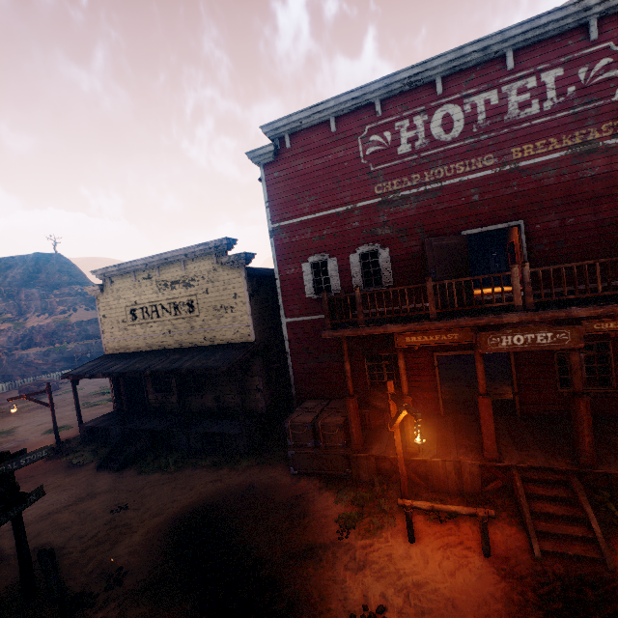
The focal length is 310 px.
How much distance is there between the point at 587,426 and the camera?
7.28 metres

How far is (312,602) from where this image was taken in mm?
6023

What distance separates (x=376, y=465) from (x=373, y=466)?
0.10 m

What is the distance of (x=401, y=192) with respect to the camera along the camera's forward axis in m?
11.0

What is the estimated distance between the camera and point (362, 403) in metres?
12.2

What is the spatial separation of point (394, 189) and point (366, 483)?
32.2 ft

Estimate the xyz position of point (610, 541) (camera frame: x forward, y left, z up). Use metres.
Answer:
(6.34, -6.19, -4.76)

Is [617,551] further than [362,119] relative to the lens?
No

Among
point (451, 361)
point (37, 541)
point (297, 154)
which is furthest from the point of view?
point (451, 361)

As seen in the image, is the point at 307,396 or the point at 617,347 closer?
the point at 617,347

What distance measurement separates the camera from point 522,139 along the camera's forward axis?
31.2 ft

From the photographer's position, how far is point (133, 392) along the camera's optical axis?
17.5 meters

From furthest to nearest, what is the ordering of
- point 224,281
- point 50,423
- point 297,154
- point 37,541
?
1. point 50,423
2. point 224,281
3. point 297,154
4. point 37,541

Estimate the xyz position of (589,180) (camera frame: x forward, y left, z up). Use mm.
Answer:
(9008, -8177, 3758)

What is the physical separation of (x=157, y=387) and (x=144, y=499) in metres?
7.07

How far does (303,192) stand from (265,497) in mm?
10883

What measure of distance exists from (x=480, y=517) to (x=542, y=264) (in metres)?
7.51

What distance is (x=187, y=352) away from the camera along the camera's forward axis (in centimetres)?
1423

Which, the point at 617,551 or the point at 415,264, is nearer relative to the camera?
the point at 617,551

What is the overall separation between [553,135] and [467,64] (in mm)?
3480

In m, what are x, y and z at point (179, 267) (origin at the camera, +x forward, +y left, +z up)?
(14.97, 6.29, 1.99)

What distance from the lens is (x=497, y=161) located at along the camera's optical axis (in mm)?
9805

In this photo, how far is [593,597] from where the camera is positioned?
540 centimetres
